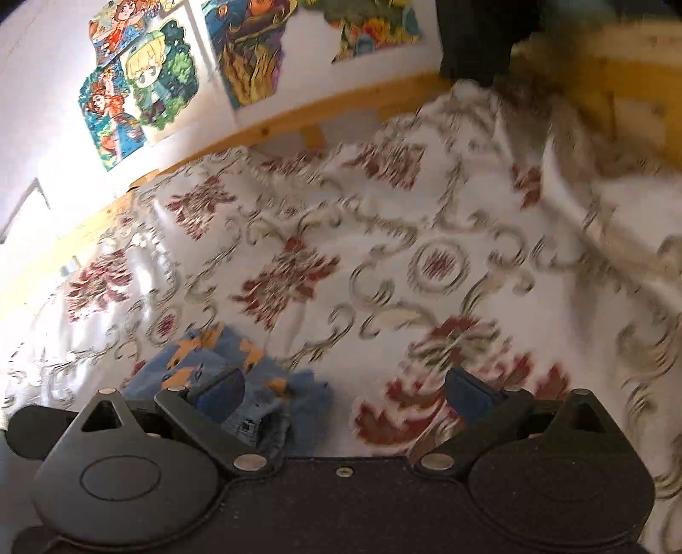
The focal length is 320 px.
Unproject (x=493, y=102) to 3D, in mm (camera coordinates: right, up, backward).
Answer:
(225, 290, -384)

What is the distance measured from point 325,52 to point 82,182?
3.303ft

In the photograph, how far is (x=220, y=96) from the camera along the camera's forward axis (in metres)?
0.704

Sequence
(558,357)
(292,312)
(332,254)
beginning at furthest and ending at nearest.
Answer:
(332,254), (292,312), (558,357)

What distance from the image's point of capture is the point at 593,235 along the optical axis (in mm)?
173

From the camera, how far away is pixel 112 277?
46.2cm

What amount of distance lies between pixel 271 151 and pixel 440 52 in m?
0.506

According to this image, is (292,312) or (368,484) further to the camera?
(292,312)

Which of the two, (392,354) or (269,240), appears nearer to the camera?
(392,354)

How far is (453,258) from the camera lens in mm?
314

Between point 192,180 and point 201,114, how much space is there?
28.2cm

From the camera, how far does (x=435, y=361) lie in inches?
8.67

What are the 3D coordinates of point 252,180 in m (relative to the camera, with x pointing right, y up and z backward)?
(-0.181, 0.221, -0.578)

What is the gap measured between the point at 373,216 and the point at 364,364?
268mm

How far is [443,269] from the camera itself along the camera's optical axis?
309 mm

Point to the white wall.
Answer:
[43,85]

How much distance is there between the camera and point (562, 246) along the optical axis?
9.27 inches

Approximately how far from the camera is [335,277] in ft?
1.196

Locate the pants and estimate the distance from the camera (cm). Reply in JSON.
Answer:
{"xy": [239, 384], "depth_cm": 11.8}
